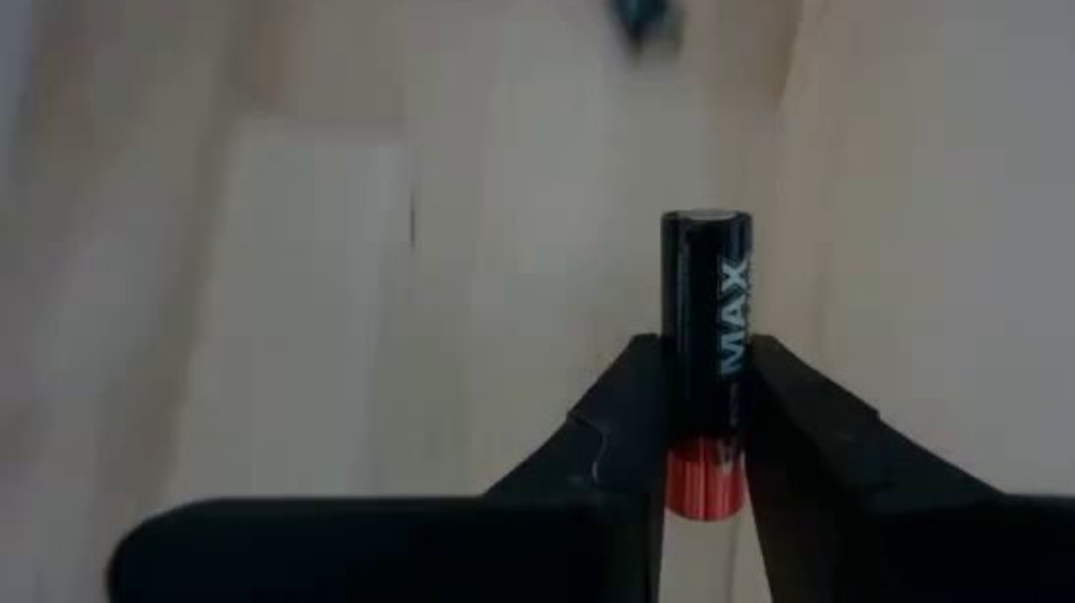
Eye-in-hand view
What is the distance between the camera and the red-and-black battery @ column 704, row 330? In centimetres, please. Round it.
Around 9 centimetres
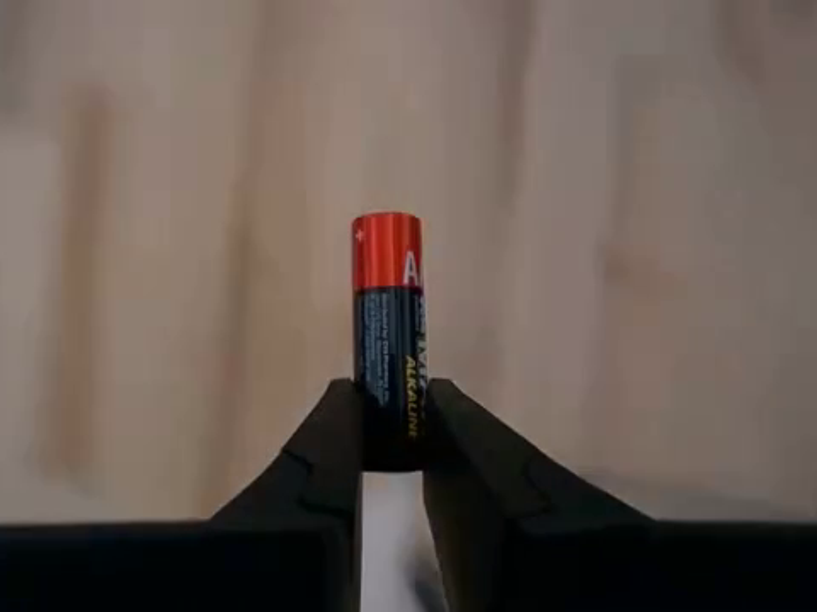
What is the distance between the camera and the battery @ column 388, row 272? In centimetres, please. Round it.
Around 10 centimetres
